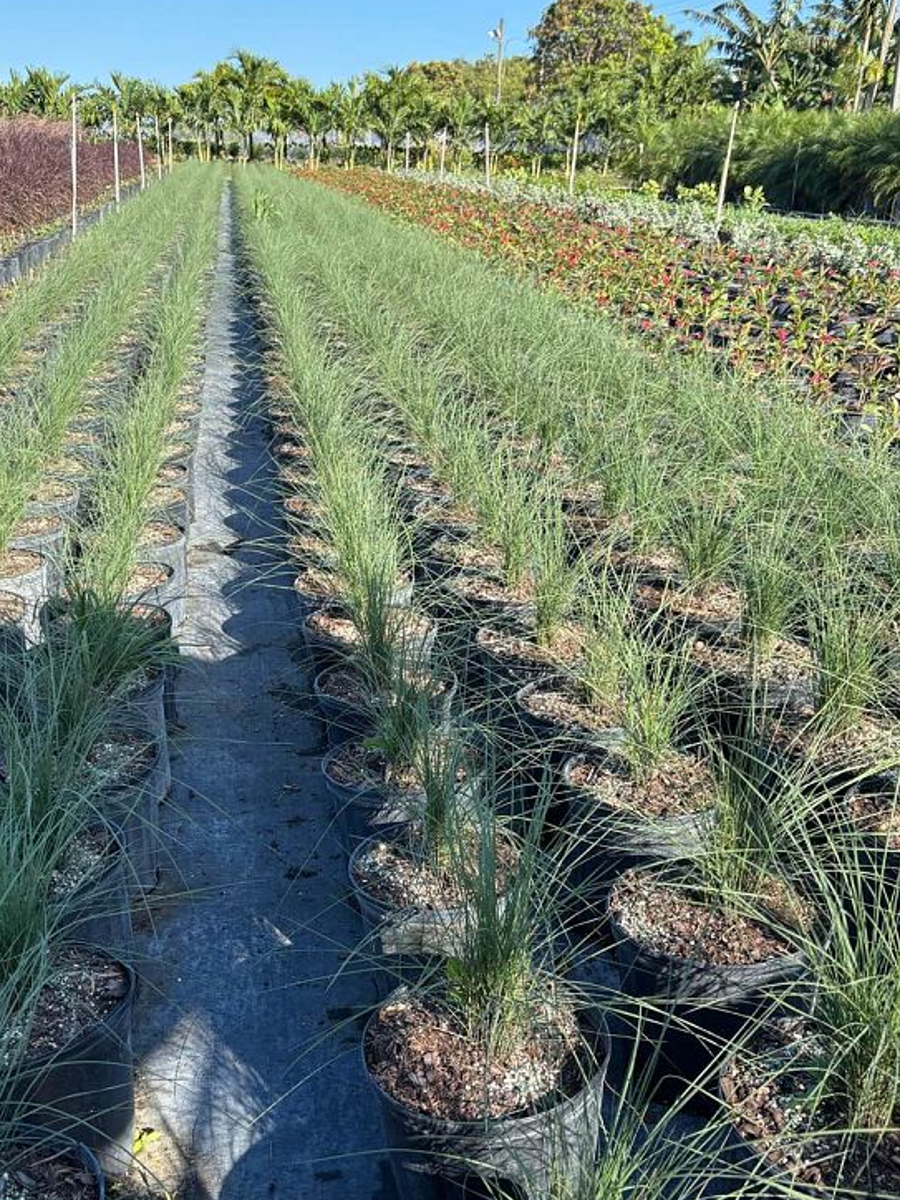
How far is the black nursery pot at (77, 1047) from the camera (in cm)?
193.3
